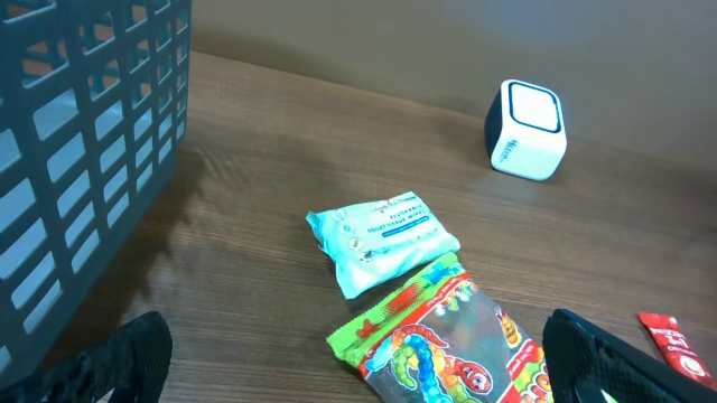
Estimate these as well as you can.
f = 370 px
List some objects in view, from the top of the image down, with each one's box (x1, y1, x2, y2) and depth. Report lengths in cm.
white cube device: [484, 79, 567, 180]; 45.8 cm
gummy candy bag: [306, 191, 459, 299]; 29.4 cm
gummy candy bag: [327, 253, 553, 403]; 23.5 cm
red snack packet: [639, 312, 717, 390]; 31.1 cm

